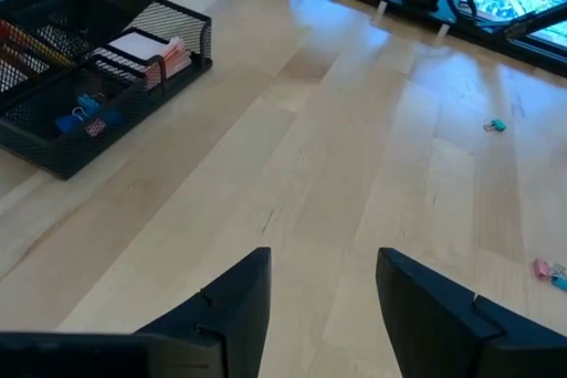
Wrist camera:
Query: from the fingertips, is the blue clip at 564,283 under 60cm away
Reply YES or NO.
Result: YES
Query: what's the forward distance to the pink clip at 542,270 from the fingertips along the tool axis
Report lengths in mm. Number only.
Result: 169
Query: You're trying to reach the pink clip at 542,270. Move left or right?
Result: right
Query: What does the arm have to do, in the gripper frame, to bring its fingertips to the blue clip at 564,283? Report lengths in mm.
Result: right 224, down 108 and forward 158
